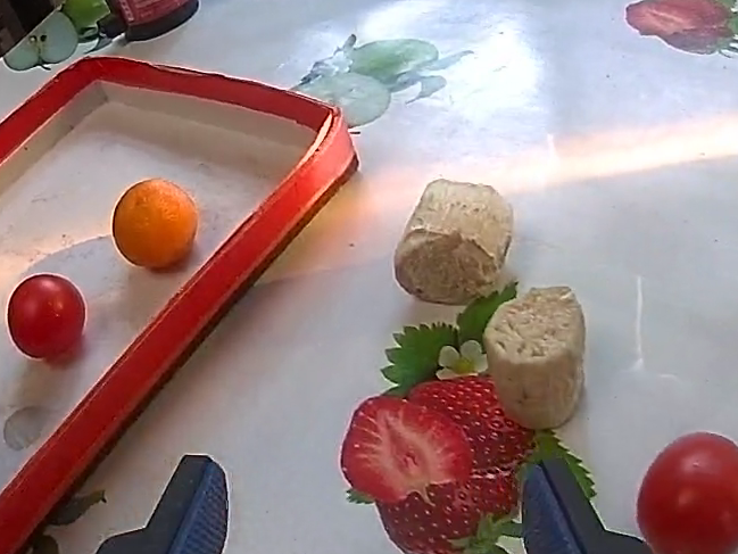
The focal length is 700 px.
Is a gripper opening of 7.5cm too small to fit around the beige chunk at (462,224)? No.
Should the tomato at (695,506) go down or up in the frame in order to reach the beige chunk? Up.
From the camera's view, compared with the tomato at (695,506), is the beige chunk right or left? Left.
